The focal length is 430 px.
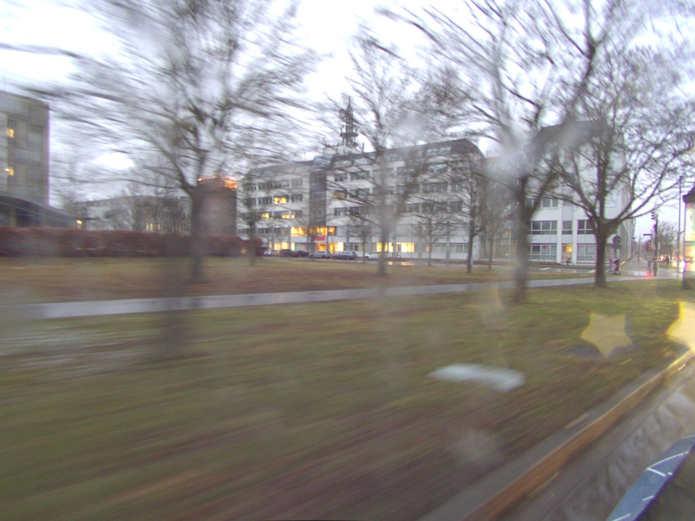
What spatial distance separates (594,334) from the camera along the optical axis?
7.73m

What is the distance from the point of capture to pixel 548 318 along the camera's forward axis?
29.4 ft

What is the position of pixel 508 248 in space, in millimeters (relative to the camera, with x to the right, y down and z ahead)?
(28188, -1942, 78190)

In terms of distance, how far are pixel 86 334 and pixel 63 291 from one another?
6737 mm

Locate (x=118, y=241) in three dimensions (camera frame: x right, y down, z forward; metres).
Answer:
(-16.30, -1.30, 29.56)

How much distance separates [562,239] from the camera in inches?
2735

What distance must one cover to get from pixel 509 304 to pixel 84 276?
624 inches

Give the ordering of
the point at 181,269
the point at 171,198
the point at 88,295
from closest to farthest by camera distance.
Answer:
the point at 88,295 < the point at 181,269 < the point at 171,198

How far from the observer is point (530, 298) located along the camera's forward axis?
1312 cm

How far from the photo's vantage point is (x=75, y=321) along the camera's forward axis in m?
7.15

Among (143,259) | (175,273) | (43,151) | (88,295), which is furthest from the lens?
(143,259)

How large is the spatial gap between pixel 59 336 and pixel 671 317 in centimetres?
1212

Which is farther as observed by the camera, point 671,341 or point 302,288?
point 302,288

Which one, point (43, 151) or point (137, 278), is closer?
point (43, 151)

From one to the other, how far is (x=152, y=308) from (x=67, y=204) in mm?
27433

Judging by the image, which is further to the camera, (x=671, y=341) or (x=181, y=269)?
(x=181, y=269)

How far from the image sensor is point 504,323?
27.3 ft

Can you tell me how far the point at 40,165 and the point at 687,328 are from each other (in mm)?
16406

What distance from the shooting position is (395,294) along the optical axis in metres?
13.8

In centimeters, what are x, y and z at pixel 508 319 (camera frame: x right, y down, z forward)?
(312, 110, 869)

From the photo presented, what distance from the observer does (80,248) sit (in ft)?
89.6

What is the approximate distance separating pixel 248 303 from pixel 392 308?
11.8ft

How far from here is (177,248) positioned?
33543 millimetres
